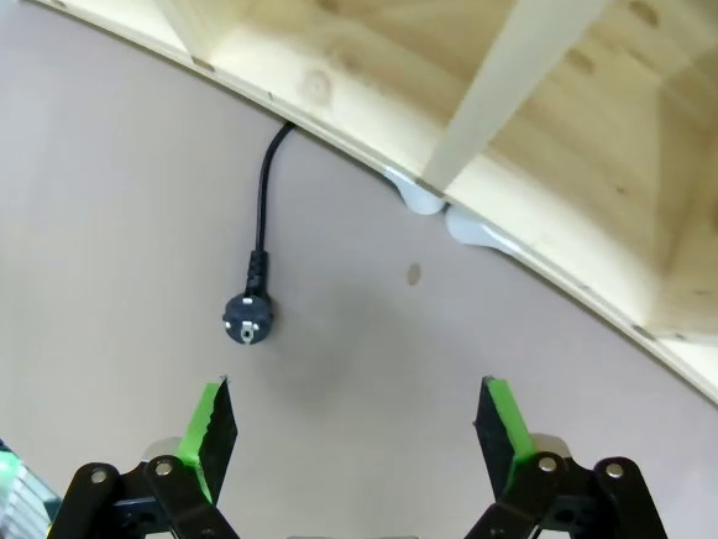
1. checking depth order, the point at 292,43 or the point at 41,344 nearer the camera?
The point at 292,43
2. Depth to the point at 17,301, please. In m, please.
0.337m
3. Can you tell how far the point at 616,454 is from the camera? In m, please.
0.333m
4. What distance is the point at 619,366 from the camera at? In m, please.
0.338m
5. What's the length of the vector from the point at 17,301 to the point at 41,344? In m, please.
0.050m
